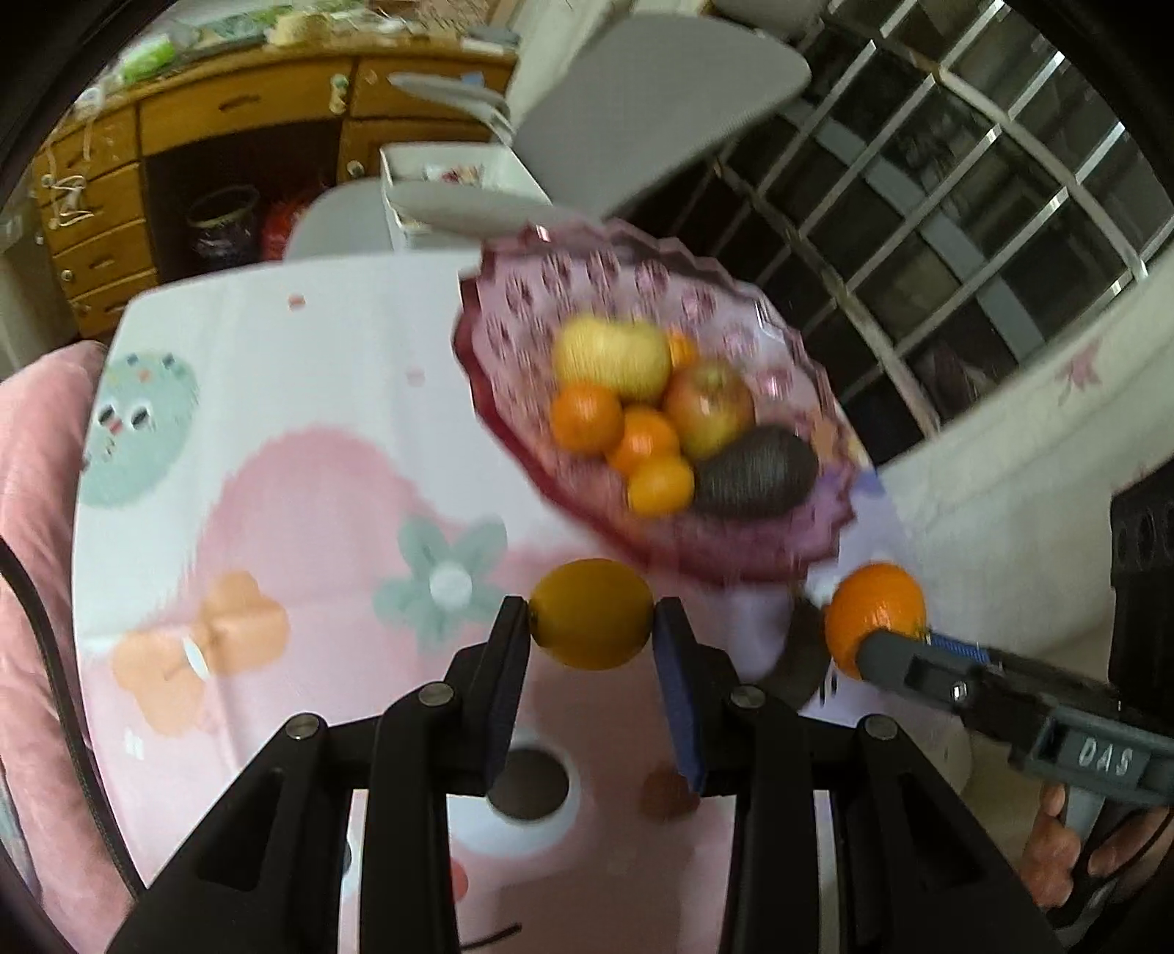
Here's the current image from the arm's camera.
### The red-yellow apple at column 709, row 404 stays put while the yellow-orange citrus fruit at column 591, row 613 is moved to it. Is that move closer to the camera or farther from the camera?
farther

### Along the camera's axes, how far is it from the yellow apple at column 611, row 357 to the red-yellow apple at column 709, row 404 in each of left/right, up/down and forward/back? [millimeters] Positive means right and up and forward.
60, -21, 21

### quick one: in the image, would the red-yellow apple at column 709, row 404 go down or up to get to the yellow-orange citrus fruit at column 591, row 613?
down

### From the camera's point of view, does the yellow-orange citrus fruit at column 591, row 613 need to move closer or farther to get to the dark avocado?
farther

